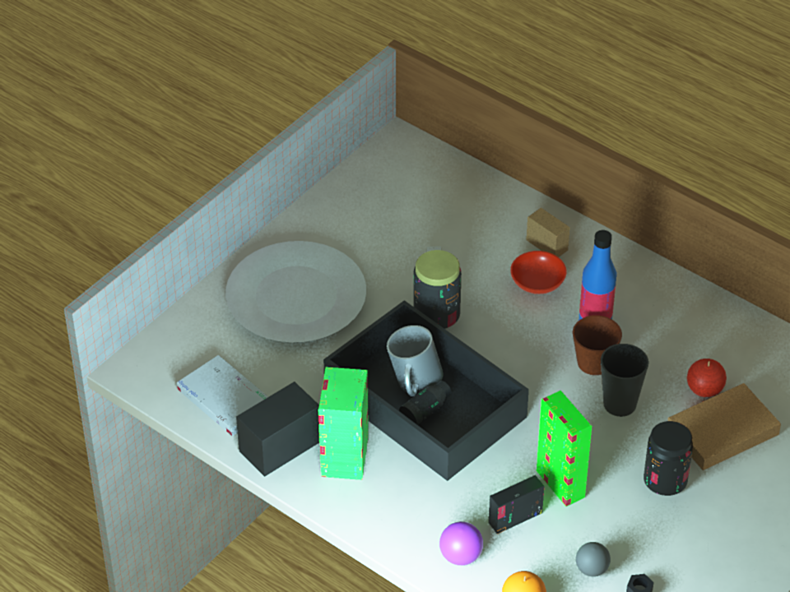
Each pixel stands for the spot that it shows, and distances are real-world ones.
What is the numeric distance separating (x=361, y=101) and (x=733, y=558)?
3.905ft

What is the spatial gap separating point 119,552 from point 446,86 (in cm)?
110.4

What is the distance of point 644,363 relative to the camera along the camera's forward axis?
376.0cm

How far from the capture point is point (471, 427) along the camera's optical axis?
3.788 metres

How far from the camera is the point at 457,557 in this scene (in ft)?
11.621

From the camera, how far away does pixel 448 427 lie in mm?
3788

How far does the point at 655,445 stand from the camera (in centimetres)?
361.2

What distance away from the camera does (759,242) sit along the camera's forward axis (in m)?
3.886

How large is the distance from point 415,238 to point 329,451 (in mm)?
601

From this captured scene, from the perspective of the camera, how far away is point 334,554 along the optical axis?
4.608 meters

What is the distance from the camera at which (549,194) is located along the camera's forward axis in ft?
13.732

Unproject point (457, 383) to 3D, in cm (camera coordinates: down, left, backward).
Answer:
(15.4, -11.0, -385.7)

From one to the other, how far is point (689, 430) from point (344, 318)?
0.686 meters

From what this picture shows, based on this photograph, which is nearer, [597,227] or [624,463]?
[624,463]

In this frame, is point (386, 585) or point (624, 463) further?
point (386, 585)

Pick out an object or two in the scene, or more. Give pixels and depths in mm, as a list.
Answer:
- cup (594, 341): 3901 mm
- bowl (538, 271): 4046 mm

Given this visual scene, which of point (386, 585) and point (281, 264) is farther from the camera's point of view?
point (386, 585)

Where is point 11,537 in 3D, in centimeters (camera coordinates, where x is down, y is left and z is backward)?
(51.2, 81.4, -464.1)
